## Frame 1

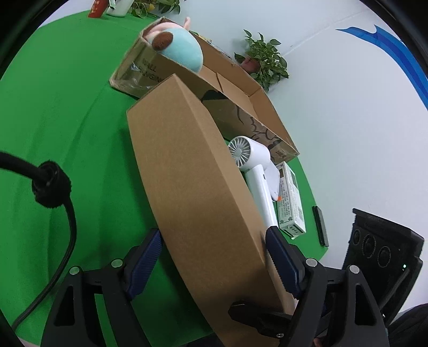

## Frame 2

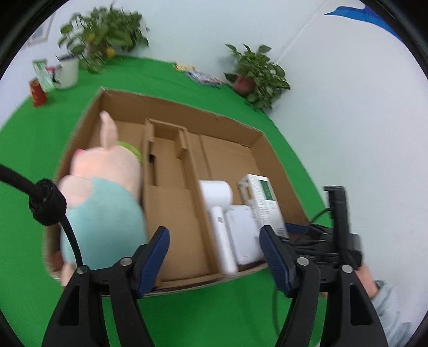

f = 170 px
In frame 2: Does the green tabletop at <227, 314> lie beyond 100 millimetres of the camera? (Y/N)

Y

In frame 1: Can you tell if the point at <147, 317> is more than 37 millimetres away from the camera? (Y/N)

Y

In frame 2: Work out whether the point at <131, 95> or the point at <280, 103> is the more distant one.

the point at <280, 103>

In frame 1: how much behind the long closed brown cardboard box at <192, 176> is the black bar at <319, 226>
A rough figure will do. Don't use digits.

three hundred ninety-nine millimetres

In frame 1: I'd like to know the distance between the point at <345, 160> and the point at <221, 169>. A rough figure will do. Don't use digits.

seven hundred ninety-three millimetres

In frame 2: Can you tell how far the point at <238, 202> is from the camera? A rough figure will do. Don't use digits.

three hundred forty-two millimetres

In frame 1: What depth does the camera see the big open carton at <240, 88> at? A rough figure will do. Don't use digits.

five hundred thirty-four millimetres

